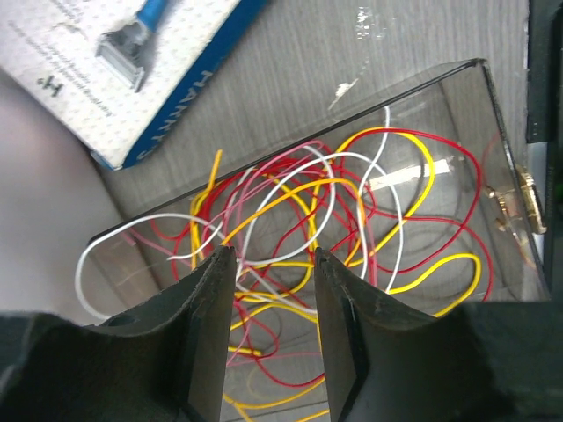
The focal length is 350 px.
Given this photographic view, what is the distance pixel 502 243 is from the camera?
0.23 meters

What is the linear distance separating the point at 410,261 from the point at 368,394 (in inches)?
7.37

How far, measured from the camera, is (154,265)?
268 mm

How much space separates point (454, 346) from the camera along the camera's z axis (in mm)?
38

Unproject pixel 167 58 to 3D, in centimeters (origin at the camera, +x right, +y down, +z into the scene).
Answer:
(-6.2, -8.3, 18.4)

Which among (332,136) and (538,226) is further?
(332,136)

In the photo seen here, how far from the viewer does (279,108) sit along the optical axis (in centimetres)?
21.7

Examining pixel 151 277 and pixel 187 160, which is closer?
pixel 187 160

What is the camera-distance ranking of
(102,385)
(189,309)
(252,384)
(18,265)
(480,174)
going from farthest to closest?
(252,384)
(480,174)
(18,265)
(189,309)
(102,385)

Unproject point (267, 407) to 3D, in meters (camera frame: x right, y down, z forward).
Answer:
(-0.013, 0.179, 0.316)

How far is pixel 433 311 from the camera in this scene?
0.25 m

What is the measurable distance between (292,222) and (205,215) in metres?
0.06

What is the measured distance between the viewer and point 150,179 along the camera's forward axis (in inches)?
9.81

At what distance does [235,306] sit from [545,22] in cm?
26.2

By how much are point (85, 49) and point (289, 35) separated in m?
0.12

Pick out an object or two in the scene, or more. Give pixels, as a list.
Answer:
- shallow clear tray [479, 105]

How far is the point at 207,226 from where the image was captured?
0.24 metres

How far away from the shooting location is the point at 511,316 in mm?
34
